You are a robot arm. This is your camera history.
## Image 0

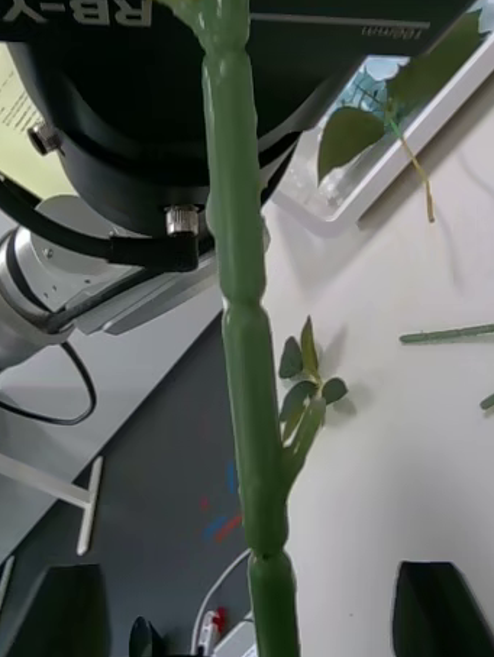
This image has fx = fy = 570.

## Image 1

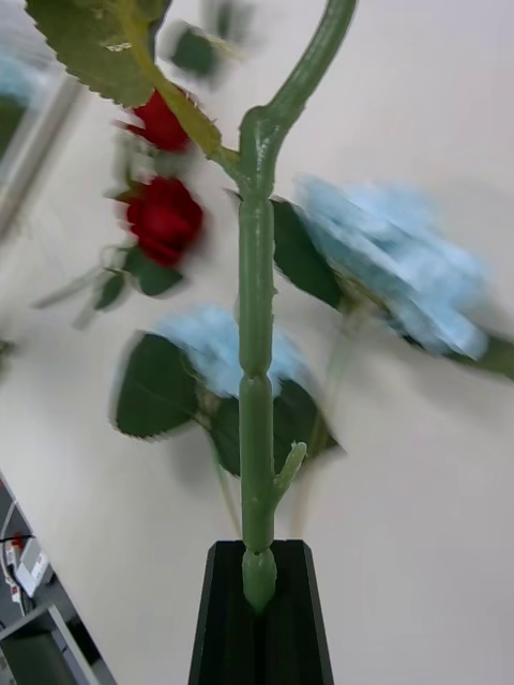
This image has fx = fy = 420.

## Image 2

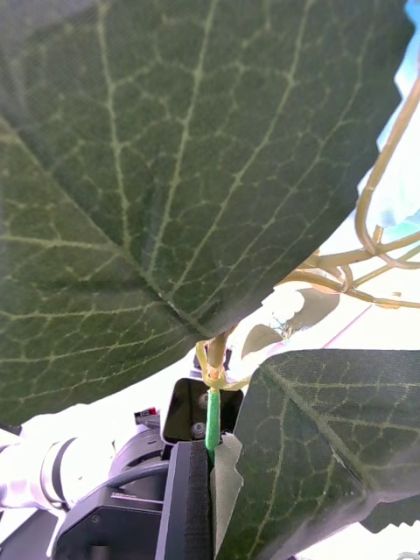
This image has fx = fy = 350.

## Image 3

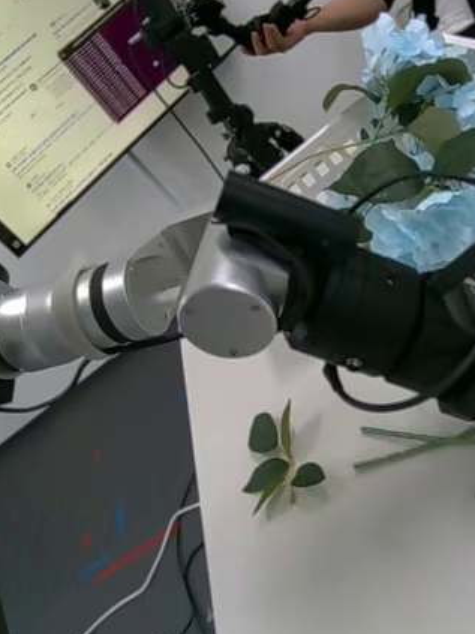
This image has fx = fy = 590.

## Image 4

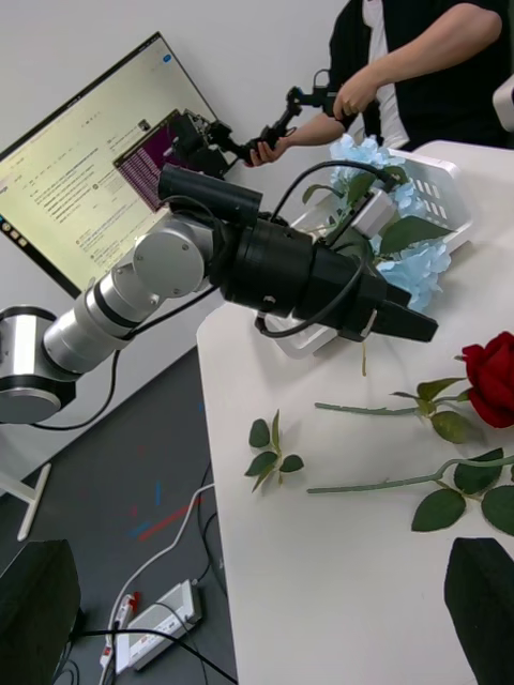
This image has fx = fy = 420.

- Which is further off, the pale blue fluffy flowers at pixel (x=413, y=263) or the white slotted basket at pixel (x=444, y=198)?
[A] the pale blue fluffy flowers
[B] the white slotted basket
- B
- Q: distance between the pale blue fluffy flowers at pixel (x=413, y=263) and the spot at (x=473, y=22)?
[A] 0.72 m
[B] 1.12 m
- A
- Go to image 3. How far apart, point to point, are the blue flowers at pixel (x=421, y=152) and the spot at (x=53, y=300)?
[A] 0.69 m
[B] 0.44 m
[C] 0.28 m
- B
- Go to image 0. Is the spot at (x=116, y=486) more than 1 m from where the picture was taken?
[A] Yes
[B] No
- A
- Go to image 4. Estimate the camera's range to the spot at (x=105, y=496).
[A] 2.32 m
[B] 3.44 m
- A
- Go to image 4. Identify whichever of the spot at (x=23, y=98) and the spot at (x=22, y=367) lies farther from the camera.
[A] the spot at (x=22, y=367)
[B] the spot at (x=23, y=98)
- B
